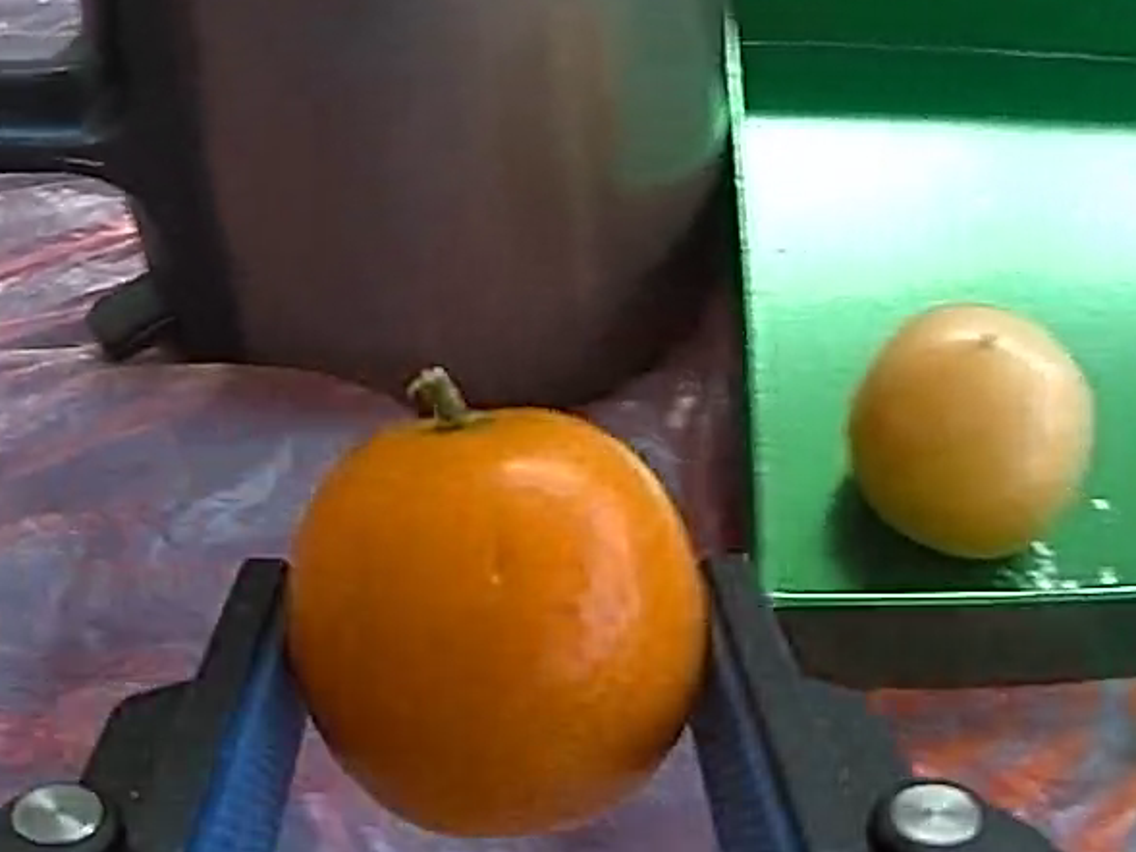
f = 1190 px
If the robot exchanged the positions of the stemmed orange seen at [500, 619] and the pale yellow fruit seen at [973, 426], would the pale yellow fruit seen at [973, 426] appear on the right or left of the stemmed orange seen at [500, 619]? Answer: left
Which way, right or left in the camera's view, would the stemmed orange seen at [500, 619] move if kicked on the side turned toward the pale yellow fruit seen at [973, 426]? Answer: left
